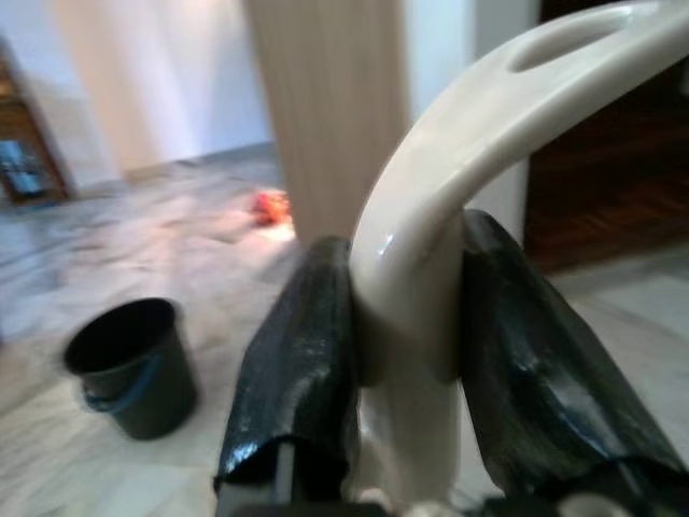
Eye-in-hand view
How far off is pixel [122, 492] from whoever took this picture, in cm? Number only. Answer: 95.3
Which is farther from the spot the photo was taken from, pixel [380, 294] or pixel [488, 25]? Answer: pixel [488, 25]
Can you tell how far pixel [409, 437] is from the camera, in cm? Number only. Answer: 8.7
